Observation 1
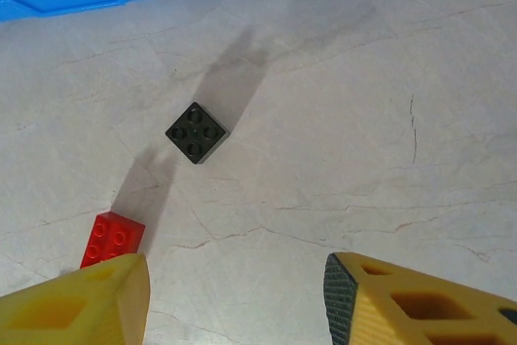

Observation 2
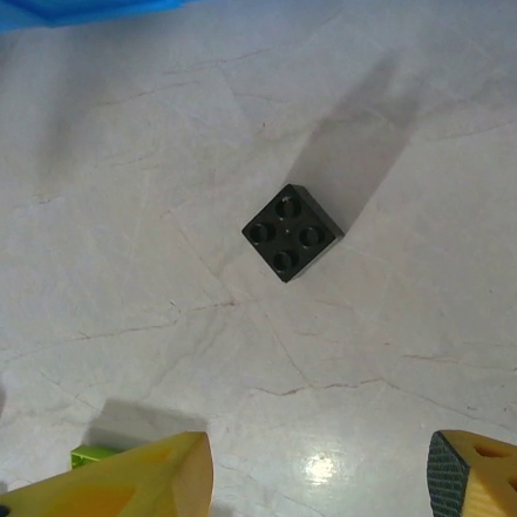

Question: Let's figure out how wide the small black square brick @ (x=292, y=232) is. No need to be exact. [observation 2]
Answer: 34 millimeters.

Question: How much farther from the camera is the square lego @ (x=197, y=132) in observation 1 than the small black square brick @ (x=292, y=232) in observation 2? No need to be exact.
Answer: 64 millimeters.

